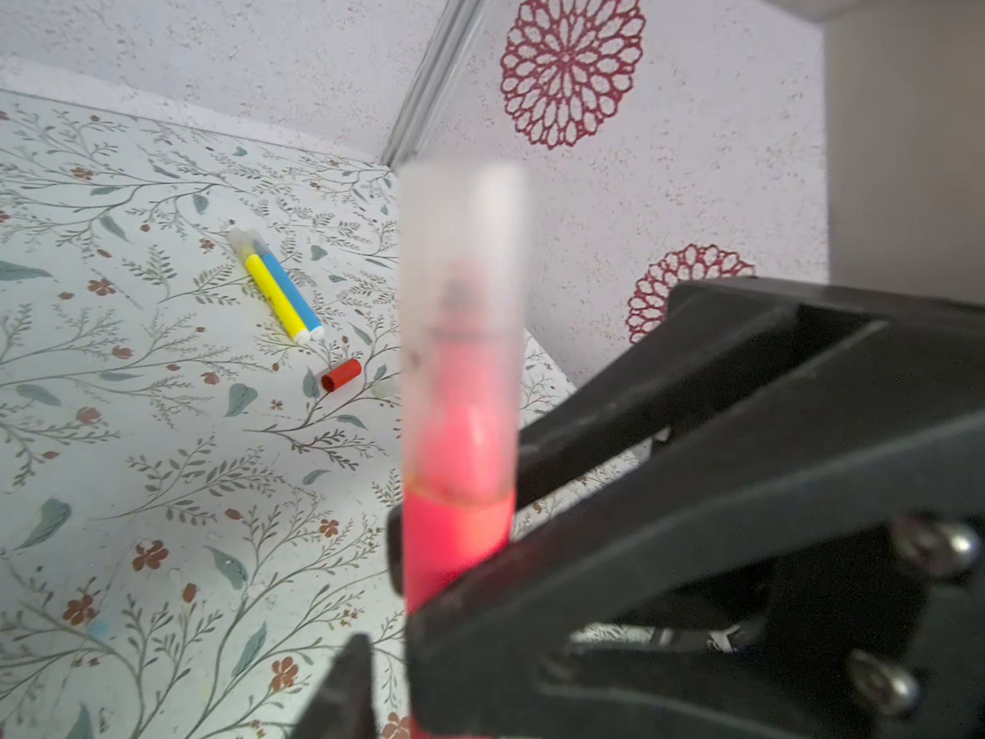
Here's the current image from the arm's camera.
Measured at the fingertips, my distance to the red pen cap at (344, 370) is 33.1 cm.
In the plane perpendicular to the gripper's axis, the tool must move to align with the yellow pen by 20.6 cm left and 1.8 cm up.
Looking down the gripper's axis, the fingertips are behind the yellow pen by 39.7 cm.
